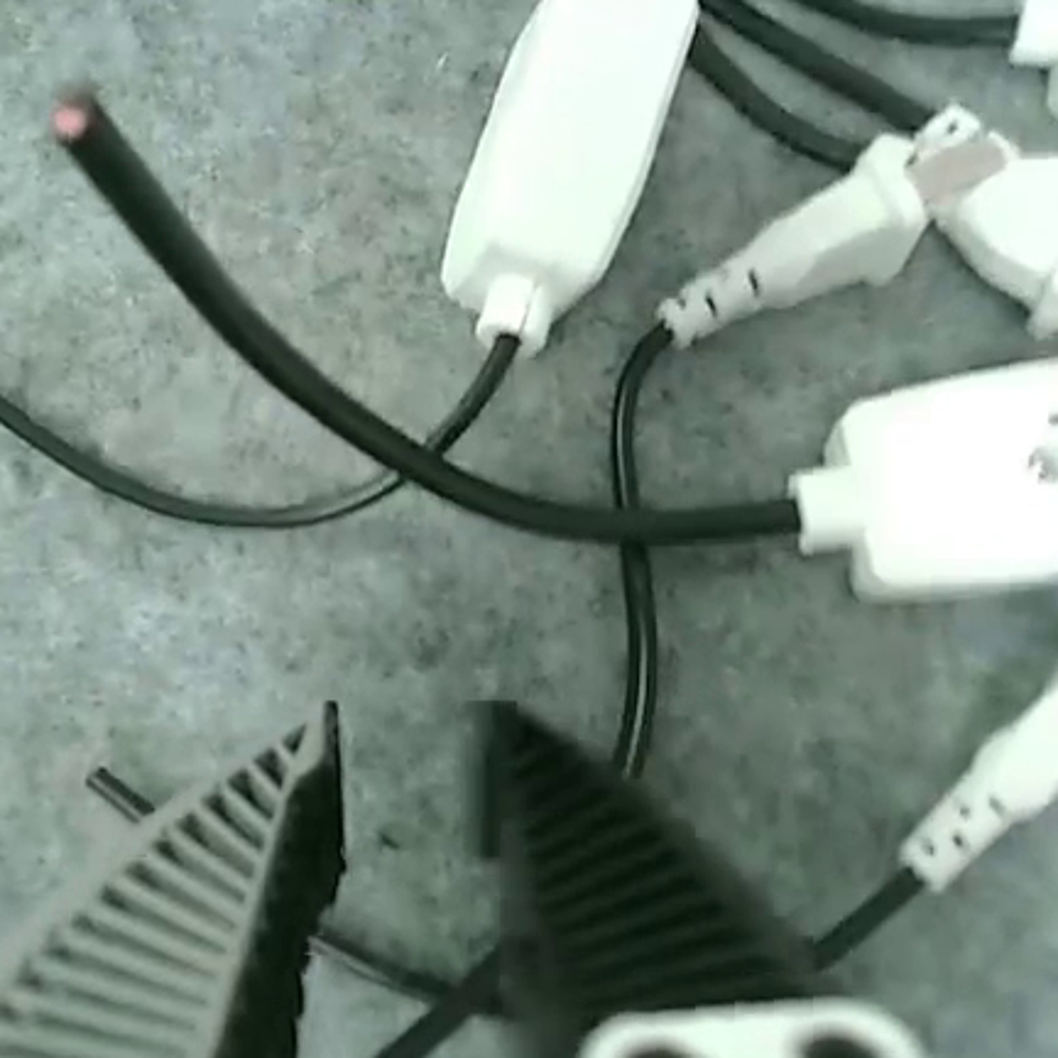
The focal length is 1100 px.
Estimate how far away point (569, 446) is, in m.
0.172
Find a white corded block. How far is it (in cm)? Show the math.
Pixel: (562, 165)
Endpoints: (487, 125), (644, 180)
Span in pixels = √((644 − 487)² + (180 − 125)²) = 166 px
True span ≈ 2.3 cm
Distance = focal length × true span ÷ span in pixels = 1100 × 2.3 ÷ 166 = 15.2 cm
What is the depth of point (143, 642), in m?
0.164
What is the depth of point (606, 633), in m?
0.166
